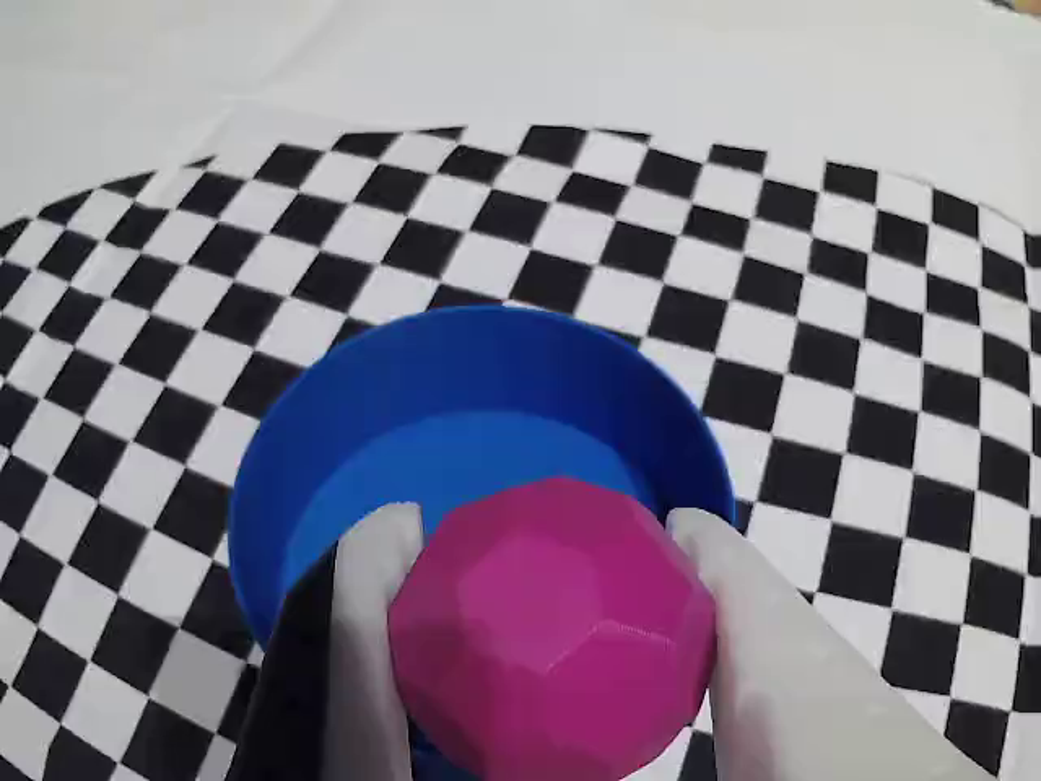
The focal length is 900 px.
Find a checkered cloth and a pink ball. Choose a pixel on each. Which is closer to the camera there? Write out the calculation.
Checkered cloth: at (840, 309), depth ≈ 25.5 cm
Pink ball: at (550, 619), depth ≈ 8.3 cm
Comparison: 8.3 < 25.5
Closer: pink ball
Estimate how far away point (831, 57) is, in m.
0.33
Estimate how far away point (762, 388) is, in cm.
23.8
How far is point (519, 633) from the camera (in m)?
0.08
